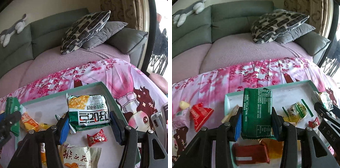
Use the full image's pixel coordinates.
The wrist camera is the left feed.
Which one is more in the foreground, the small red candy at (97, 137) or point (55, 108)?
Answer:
the small red candy at (97, 137)
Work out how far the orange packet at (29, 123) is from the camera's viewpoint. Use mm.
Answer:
151 millimetres
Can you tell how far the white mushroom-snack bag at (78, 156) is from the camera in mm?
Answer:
101 millimetres
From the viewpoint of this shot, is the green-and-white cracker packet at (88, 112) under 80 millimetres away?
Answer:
no
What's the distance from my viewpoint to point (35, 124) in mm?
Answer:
155 millimetres
